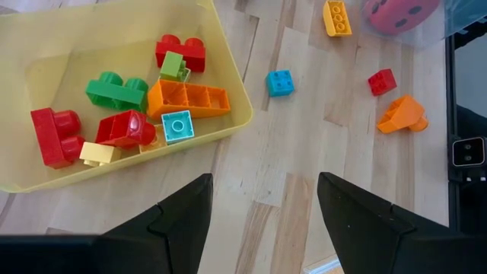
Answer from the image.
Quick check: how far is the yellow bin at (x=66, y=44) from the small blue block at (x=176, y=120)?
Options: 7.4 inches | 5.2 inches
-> 7.4 inches
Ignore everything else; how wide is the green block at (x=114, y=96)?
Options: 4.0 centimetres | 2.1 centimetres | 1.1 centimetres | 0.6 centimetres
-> 4.0 centimetres
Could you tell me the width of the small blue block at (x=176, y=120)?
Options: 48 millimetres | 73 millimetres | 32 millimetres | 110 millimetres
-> 32 millimetres
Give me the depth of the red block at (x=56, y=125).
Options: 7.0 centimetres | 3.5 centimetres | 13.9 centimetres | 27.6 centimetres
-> 27.6 centimetres
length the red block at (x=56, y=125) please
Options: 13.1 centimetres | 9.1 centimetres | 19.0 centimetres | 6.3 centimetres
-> 6.3 centimetres
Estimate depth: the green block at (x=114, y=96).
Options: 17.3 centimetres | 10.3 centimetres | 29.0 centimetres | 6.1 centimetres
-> 29.0 centimetres
